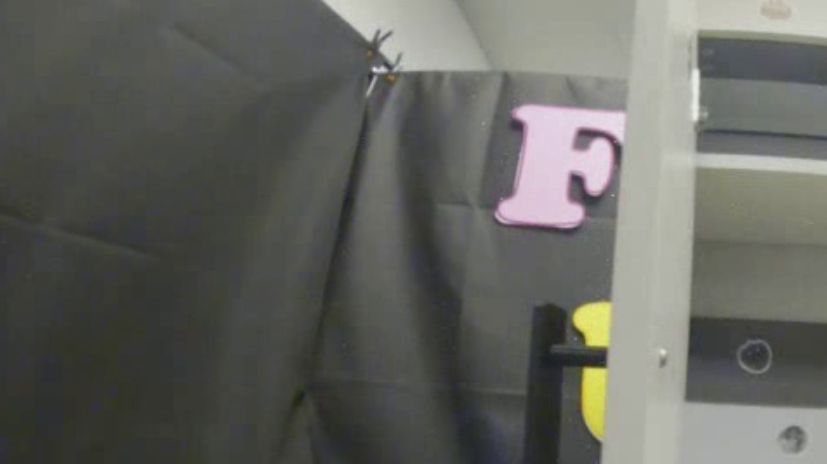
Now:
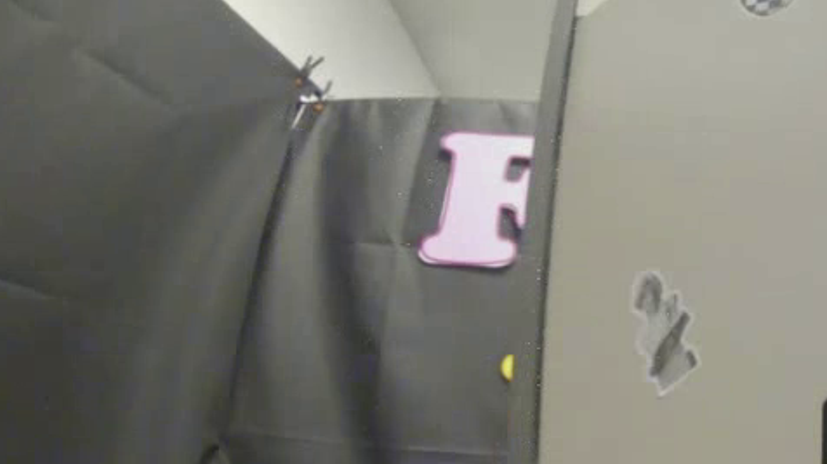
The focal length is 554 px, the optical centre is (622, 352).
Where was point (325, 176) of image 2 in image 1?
[403, 142]
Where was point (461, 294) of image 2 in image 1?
[535, 252]
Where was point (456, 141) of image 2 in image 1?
[526, 112]
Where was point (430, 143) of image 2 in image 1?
[501, 113]
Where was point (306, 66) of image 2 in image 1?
[376, 40]
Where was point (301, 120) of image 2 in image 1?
[374, 90]
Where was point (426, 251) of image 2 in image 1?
[501, 212]
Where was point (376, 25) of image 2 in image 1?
[435, 2]
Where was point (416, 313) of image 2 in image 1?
[493, 269]
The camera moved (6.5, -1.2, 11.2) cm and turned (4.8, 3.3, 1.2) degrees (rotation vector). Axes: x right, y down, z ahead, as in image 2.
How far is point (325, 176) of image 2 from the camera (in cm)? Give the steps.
Same point in image 1: (403, 142)
Lens distortion: too large to triangulate
Estimated depth ≈ 106.6 cm
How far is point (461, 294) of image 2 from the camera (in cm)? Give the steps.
Same point in image 1: (535, 252)
Lens distortion: too large to triangulate
Estimated depth ≈ 105.1 cm
